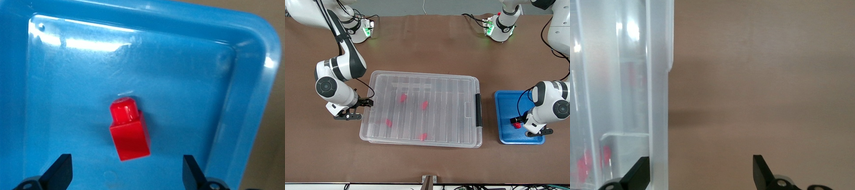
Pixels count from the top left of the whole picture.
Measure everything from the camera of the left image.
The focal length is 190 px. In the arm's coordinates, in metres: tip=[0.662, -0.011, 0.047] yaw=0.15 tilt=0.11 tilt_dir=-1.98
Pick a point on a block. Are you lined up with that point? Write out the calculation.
Block: at (128, 130)
Where the gripper would land: (130, 152)
Error right in the image ≈ -0.001 m
Error up in the image ≈ 0.023 m
Image right, in the arm's axes = (cos(yaw), sin(yaw)) = (cos(0.15), sin(0.15)) = (0.989, 0.149)
Image up, in the arm's axes = (-sin(yaw), cos(yaw)) = (-0.149, 0.989)
Move = error right × image right + error up × image up = -0.001 × (0.989, 0.149) + 0.023 × (-0.149, 0.989) = (-0.004, 0.023) m
Target = tip + move = (0.662, -0.011) + (-0.004, 0.023) = (0.658, 0.012) m
Length of the move = √((-0.004)² + 0.023²) = 0.023 m
Lined up (within 0.02 m)? 0.023 ≥ 0.02, so no
